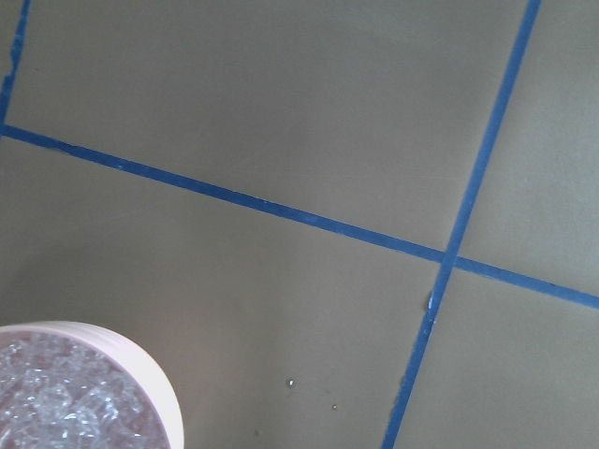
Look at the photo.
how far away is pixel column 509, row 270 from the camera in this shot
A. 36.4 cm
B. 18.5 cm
A
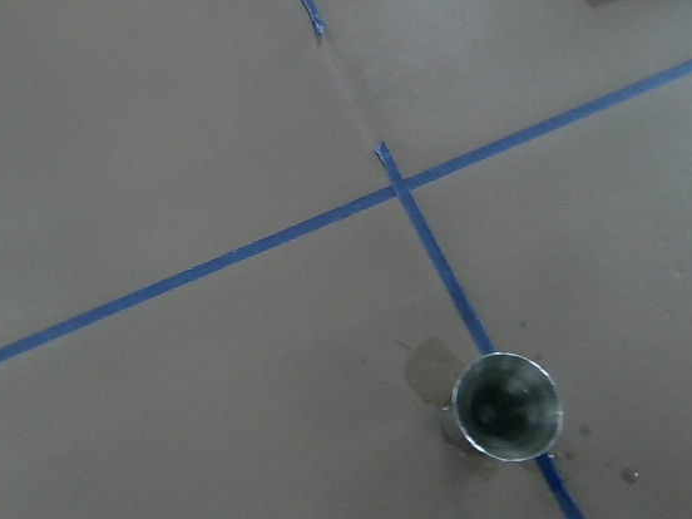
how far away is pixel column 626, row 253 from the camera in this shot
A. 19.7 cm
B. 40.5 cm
B
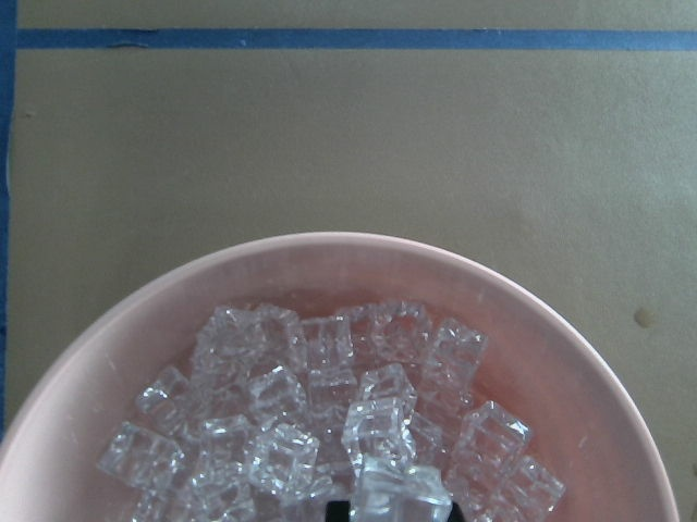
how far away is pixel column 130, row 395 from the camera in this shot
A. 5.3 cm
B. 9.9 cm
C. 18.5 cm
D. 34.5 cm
C
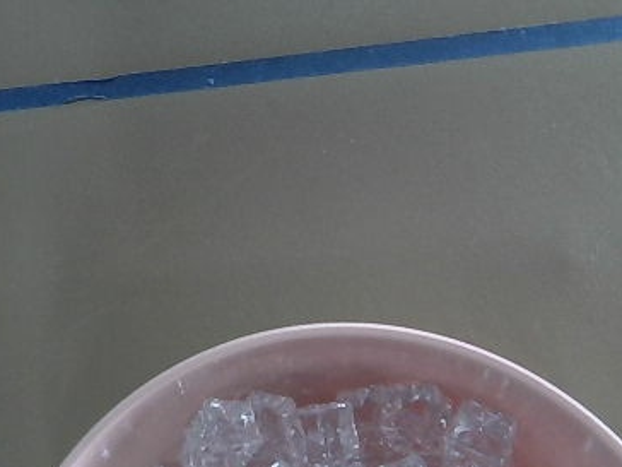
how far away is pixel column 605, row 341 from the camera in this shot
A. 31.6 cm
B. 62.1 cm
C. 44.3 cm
A
